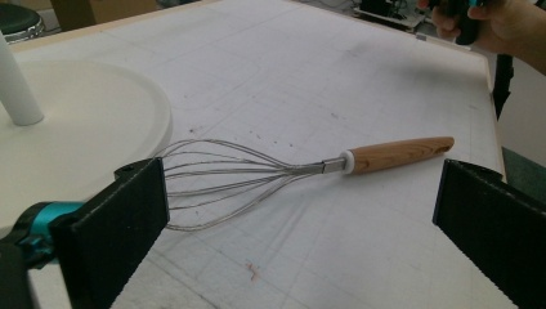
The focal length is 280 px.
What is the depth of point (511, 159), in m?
0.359
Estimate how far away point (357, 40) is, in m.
0.503
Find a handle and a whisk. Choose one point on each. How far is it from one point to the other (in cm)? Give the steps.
Handle: at (372, 157), depth ≈ 22.1 cm
Whisk: at (232, 173), depth ≈ 21.6 cm
Offset across the image ≈ 11.1 cm
Depth offset = 22.1 − 21.6 = 0.5 cm
Distance = √(offset across the image² + depth offset²) = √(11.1² + 0.5²) = 11.1 cm
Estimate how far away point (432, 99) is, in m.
0.362
